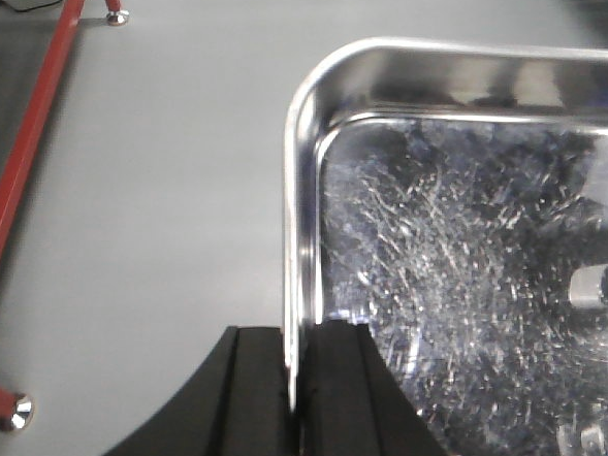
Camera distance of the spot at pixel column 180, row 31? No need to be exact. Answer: 1877 millimetres
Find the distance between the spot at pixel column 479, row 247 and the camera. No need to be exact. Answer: 156 millimetres
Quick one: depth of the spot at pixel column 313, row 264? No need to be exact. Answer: 155 millimetres
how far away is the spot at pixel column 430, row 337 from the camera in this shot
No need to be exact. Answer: 154 millimetres
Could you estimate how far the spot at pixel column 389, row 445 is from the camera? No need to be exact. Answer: 80 millimetres
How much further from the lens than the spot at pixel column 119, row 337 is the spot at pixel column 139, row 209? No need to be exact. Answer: 202 millimetres
